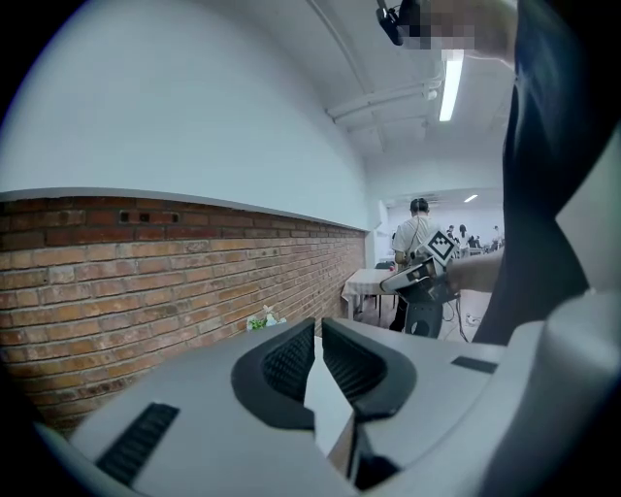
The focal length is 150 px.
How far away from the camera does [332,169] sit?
1.386m

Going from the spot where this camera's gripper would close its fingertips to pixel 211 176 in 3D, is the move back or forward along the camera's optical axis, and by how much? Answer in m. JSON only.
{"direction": "forward", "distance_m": 0.335}

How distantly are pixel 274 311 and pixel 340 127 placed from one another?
2.402 metres

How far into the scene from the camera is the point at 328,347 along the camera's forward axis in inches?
3.57

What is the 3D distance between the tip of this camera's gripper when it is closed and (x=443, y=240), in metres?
0.325

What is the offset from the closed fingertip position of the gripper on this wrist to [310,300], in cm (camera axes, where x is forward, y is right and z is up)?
(111.2, -2.3, -40.3)

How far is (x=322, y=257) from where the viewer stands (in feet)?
4.660

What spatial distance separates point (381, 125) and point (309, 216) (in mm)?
2290

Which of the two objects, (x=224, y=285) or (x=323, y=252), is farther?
(x=323, y=252)

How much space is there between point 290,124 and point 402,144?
2.977 meters

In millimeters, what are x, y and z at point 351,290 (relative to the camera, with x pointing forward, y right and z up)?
(1714, 474, -526)

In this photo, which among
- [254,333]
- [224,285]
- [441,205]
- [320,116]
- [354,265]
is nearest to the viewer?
[254,333]

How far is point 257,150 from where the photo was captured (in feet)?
2.039

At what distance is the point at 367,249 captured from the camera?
9.678ft

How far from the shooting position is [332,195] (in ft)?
4.413

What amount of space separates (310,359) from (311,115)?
1.660m

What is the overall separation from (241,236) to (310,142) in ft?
3.116

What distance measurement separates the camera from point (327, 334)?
0.306ft

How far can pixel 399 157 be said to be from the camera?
2.550m

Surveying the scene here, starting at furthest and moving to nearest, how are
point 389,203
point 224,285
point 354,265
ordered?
point 389,203 → point 354,265 → point 224,285

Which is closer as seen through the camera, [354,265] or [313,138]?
[313,138]

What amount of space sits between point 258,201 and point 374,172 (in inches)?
119.90

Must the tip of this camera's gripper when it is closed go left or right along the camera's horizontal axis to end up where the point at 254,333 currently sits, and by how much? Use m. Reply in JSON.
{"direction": "left", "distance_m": 0.042}

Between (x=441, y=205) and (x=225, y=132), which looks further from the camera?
(x=441, y=205)

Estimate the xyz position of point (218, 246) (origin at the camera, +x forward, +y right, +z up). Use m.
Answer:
(0.607, -0.431, 0.007)

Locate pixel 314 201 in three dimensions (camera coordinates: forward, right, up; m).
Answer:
(1.069, 0.016, 0.346)

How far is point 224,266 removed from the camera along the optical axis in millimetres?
625
